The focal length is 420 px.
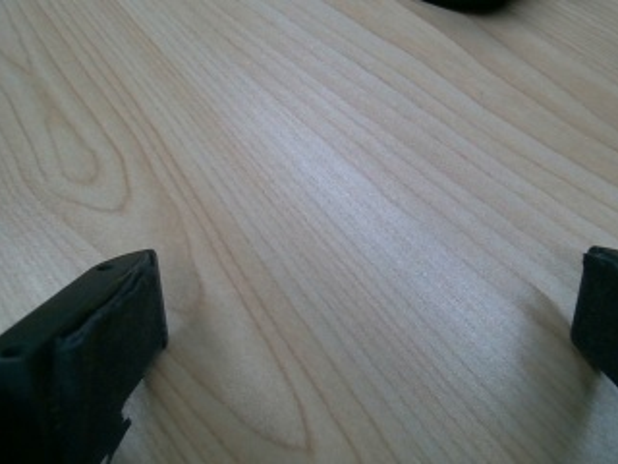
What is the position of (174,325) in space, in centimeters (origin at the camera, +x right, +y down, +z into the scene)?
(-3.1, 2.2, 10.1)

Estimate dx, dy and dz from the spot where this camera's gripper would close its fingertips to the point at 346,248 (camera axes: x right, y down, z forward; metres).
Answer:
(-0.005, -0.002, -0.004)

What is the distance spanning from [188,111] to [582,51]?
0.131 m

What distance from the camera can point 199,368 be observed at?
3.78 inches

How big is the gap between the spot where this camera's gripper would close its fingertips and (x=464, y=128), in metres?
0.050

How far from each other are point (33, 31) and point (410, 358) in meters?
0.162

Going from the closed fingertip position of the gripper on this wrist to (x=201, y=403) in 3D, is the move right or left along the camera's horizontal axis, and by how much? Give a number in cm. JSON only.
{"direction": "left", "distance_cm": 3.8}

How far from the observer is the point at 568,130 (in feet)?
0.398

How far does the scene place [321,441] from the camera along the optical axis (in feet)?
0.290

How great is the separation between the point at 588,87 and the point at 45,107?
0.558ft

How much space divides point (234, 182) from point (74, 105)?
0.059m

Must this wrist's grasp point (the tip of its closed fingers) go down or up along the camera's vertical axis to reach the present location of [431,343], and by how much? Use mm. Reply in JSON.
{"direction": "down", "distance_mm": 19}

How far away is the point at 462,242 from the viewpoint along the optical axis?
107mm

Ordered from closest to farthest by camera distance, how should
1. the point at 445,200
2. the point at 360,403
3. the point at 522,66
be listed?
the point at 360,403
the point at 445,200
the point at 522,66

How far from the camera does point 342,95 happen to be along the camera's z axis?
130 mm

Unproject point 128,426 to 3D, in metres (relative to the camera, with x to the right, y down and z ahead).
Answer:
(-0.037, 0.040, 0.089)

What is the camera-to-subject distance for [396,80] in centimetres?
13.3

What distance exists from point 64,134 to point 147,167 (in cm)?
3.0

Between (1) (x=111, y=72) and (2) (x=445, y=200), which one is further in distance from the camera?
(1) (x=111, y=72)

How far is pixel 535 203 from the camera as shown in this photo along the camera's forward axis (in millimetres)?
111

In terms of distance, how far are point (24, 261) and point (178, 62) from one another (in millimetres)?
76

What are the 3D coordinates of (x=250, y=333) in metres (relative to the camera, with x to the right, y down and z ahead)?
(-0.014, 0.024, 0.099)

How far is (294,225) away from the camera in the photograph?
111 millimetres

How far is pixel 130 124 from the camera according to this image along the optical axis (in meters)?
0.128

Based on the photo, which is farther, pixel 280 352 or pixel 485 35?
pixel 485 35

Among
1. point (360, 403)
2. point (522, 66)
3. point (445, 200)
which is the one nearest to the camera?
point (360, 403)

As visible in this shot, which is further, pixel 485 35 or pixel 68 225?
pixel 485 35
